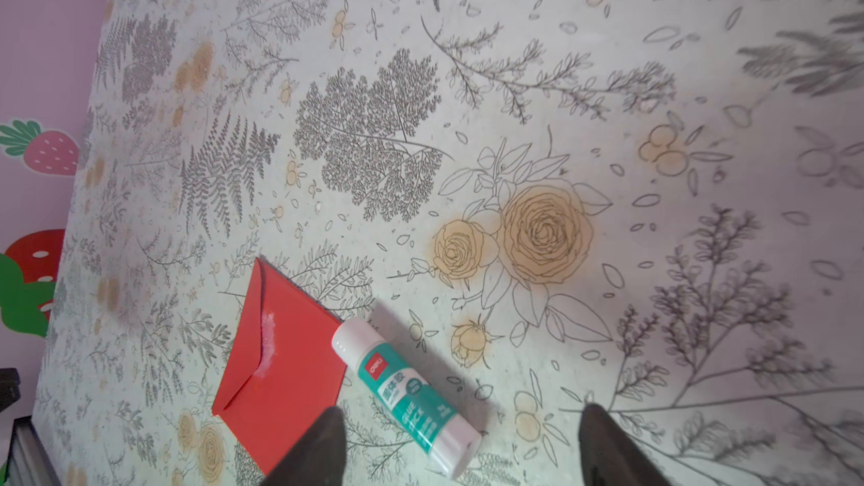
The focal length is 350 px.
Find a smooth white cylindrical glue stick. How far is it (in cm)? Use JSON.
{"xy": [436, 426], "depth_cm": 14.2}
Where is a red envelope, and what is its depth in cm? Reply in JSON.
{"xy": [285, 371], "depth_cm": 21.5}
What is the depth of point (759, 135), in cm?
11.0
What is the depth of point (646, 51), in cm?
12.9
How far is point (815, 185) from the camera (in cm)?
10.2
